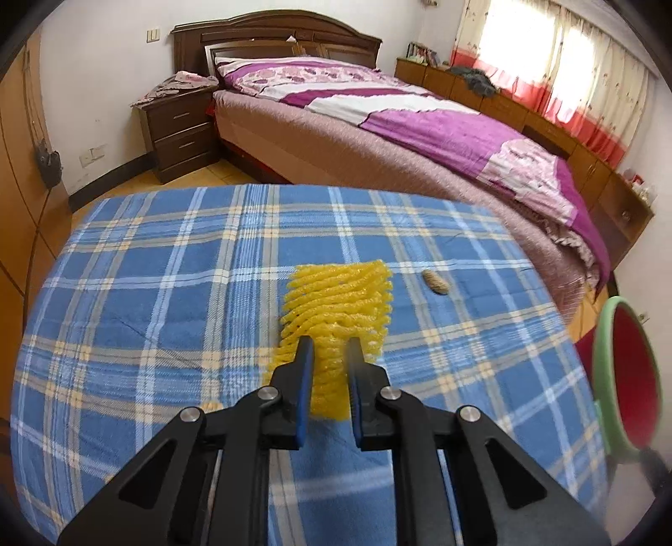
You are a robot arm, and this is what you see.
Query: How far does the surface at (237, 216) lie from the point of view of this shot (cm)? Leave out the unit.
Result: 23.3
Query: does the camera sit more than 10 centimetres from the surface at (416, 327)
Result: yes
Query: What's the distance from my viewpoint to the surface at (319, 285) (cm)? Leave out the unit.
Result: 13.9
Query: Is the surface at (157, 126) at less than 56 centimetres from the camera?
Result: no
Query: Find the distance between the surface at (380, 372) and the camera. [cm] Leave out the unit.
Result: 9.1
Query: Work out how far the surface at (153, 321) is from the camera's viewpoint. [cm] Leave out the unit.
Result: 15.1
